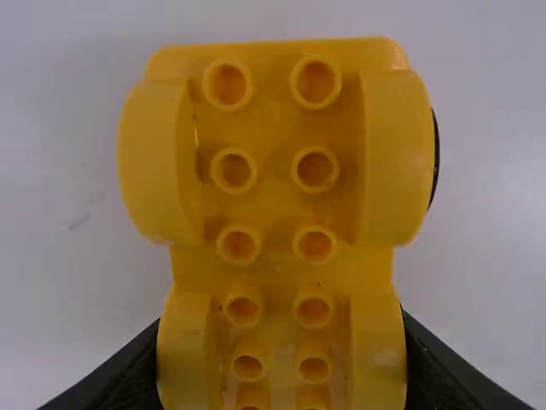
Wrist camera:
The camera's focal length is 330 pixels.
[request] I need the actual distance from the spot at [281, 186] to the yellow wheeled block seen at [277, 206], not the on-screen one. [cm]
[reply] 0.4 centimetres
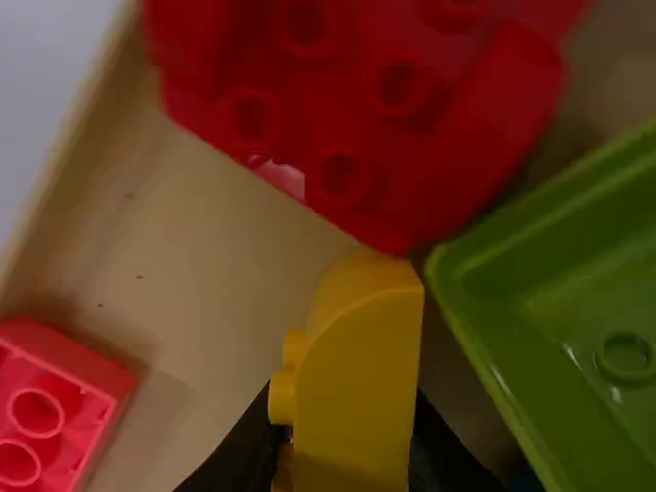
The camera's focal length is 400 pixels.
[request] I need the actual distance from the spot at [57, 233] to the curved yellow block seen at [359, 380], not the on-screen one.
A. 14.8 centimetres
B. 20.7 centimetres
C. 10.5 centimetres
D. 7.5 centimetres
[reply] D.
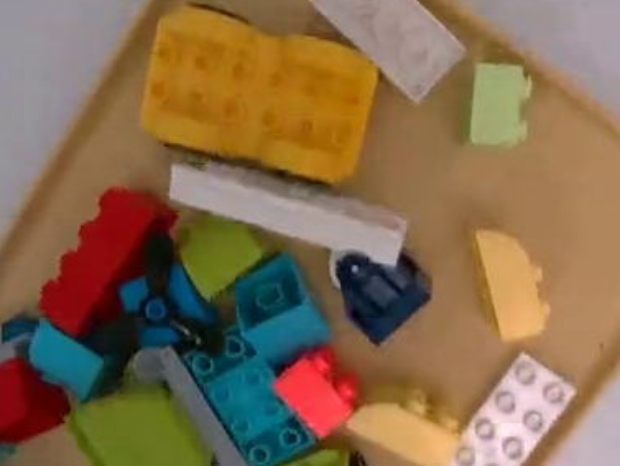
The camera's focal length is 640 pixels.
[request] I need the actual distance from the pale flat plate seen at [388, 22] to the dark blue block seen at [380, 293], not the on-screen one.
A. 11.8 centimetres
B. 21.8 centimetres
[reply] A.
